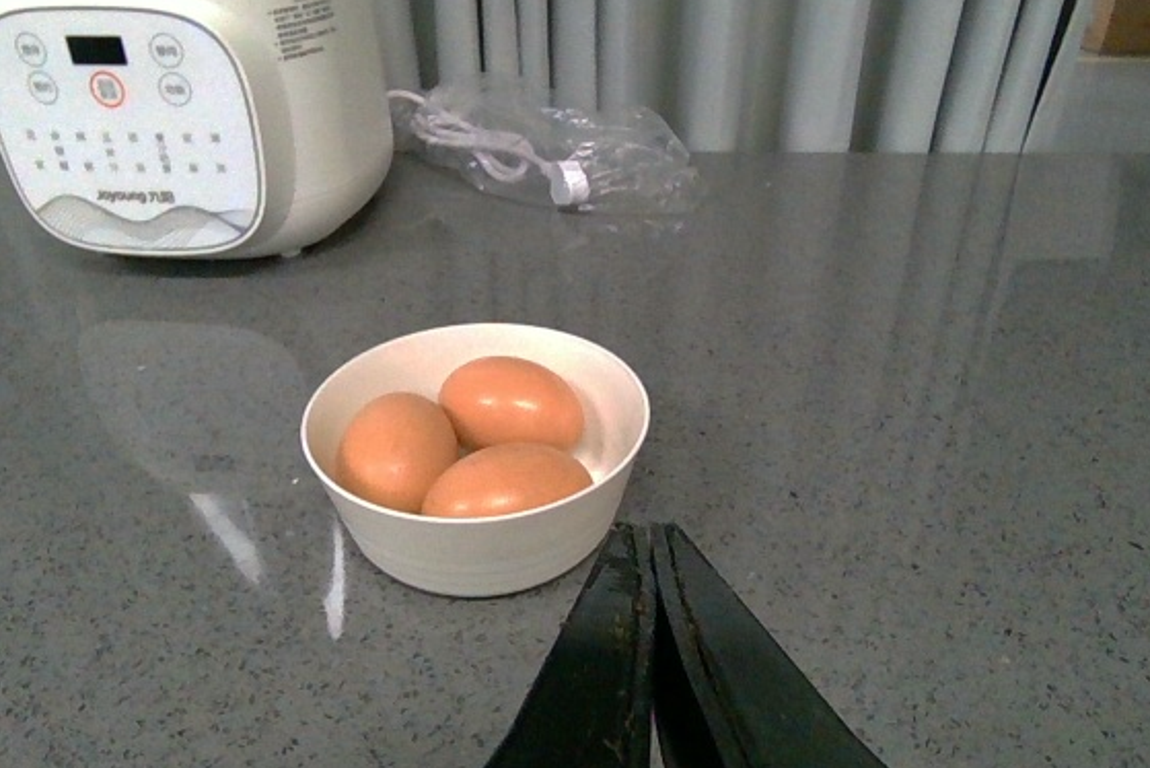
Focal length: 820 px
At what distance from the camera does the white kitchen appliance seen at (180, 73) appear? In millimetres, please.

412 mm

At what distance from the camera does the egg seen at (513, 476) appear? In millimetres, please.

254 mm

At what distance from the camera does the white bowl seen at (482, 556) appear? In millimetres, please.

244 mm

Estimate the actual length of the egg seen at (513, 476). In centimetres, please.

5.0 cm

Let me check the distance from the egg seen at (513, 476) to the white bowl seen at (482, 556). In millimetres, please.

26 mm

